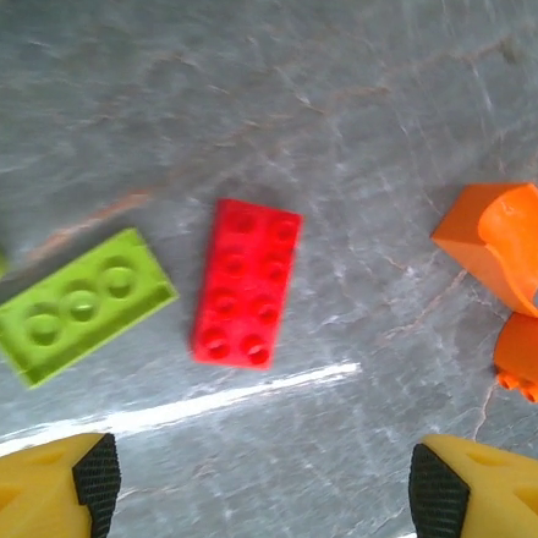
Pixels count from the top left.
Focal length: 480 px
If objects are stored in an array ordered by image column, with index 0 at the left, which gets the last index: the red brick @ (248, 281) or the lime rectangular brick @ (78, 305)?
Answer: The red brick
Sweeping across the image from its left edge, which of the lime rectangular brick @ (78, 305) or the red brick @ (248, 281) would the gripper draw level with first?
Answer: The lime rectangular brick
